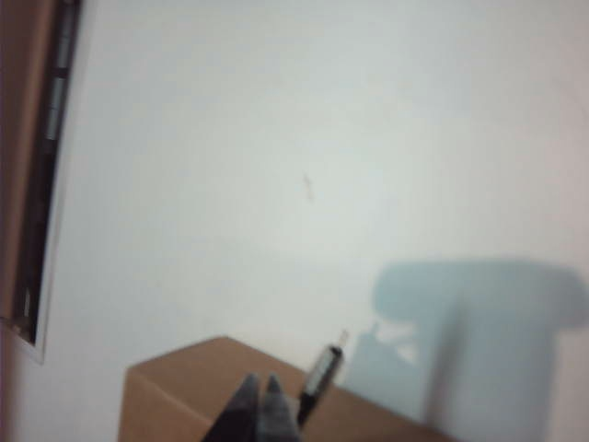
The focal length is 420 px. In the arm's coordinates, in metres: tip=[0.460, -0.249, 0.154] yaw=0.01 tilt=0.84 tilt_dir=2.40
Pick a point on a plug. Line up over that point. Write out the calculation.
Plug: at (322, 373)
Going straight down, the gripper lands at: (444, 319)
Error right in the picture ~ -0.018 m
Error up in the picture ~ -0.012 m
Picture right, in the arm's axes = (cos(yaw), sin(yaw)) = (cos(0.01), sin(0.01)) = (1.000, 0.010)
Picture up, in the arm's axes = (-sin(yaw), cos(yaw)) = (-0.010, 1.000)
Move = error right * picture right + error up * picture up = -0.018 * (1.000, 0.010) + (-0.012) * (-0.010, 1.000) = (-0.018, -0.012) m
Target = tip + move = (0.460, -0.249) + (-0.018, -0.012) = (0.442, -0.261) m
Length of the move = sqrt((-0.018)**2 + (-0.012)**2) = 0.022 m
Lined up before moving (within 0.02 m)? 0.022 >= 0.02, so no
